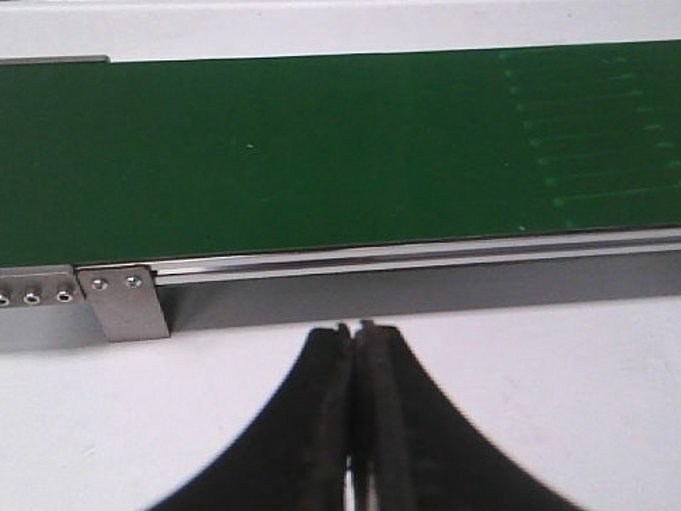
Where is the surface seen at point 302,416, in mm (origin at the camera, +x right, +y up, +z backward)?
(-5, -20, -88)

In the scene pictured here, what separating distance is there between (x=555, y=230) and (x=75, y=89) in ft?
0.93

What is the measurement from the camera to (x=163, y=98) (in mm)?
402

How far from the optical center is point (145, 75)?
414 mm

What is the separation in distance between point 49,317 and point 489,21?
0.41 m

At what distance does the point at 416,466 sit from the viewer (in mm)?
74

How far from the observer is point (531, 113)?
1.319 feet

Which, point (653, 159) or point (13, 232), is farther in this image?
point (653, 159)

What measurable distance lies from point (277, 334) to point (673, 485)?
216mm

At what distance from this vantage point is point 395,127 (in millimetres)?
393

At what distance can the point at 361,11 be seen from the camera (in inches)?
22.31

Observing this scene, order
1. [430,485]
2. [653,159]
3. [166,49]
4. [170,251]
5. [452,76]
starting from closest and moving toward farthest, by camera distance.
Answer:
[430,485]
[170,251]
[653,159]
[452,76]
[166,49]

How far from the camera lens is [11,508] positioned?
0.34 metres

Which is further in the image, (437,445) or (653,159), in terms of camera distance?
(653,159)

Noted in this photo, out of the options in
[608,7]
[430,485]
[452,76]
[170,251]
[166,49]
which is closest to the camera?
[430,485]

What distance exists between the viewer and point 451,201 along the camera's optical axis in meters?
0.36

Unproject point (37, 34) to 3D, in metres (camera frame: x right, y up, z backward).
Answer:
(-0.237, 0.173, -0.537)

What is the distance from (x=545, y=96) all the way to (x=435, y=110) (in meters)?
0.07

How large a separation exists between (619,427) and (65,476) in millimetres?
280

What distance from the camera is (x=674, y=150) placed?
1.267ft

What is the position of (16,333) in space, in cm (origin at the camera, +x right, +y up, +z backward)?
(-17.8, -4.2, -38.8)

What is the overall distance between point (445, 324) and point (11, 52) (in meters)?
0.39
